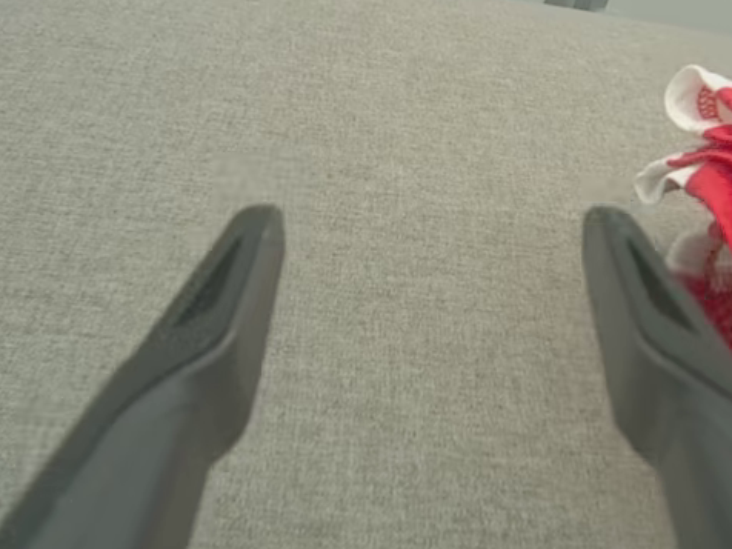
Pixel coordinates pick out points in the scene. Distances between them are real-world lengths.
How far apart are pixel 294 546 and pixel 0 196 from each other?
0.134 metres

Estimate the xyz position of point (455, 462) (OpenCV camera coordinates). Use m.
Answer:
(0.022, 0.044, 0.185)

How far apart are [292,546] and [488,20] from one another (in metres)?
0.279

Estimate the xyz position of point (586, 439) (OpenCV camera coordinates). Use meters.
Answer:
(0.056, 0.041, 0.193)

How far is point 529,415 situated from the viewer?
0.641 feet

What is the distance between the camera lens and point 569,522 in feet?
0.583

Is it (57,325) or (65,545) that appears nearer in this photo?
(65,545)

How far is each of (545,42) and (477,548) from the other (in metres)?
0.256

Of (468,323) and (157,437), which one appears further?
(468,323)

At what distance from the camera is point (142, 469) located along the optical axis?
0.074m

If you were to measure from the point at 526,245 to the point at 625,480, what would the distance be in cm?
7.9

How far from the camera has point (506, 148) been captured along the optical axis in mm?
277

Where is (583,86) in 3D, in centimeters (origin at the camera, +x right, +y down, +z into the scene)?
(9.6, -8.1, 32.2)

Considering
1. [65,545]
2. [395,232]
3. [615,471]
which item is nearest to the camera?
[65,545]

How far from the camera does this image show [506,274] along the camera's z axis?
228mm

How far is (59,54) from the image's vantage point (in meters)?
0.285

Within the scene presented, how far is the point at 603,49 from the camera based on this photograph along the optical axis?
357 mm

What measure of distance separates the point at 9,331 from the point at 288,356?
6.8cm

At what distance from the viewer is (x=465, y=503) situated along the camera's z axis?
0.178 meters

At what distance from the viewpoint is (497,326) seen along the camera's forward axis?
21.4cm

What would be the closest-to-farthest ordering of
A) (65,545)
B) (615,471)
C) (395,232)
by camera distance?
(65,545)
(615,471)
(395,232)

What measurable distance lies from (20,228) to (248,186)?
66mm

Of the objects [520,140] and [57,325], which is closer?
[57,325]
